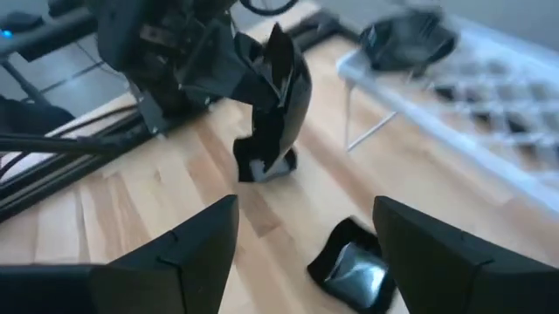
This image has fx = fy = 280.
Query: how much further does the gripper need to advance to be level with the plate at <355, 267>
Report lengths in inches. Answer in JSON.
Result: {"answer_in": 6.4}
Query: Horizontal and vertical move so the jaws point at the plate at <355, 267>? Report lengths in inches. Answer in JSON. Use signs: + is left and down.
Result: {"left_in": -3.0, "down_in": 6.8}
